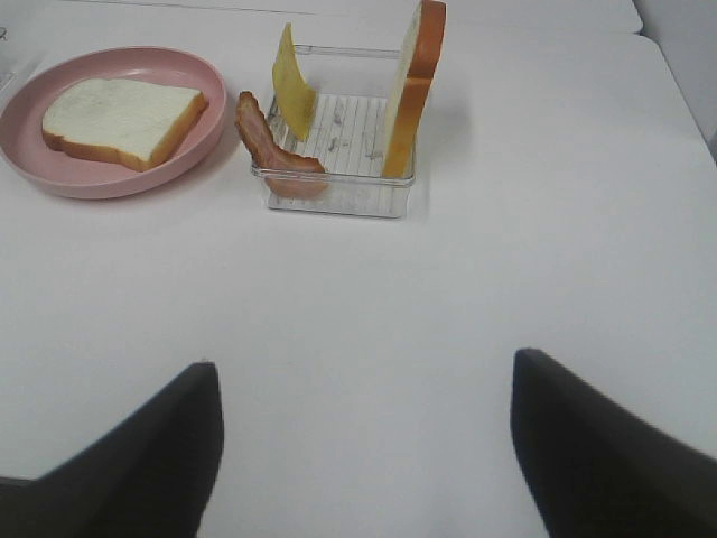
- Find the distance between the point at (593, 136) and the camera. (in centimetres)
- 54.0 centimetres.
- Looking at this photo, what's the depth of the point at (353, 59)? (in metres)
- 0.560 metres.
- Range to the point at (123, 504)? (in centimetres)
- 7.3 centimetres.
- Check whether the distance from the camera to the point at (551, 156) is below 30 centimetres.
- No.
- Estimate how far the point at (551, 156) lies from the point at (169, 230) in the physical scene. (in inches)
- 13.6 inches.
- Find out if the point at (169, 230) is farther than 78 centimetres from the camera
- No.
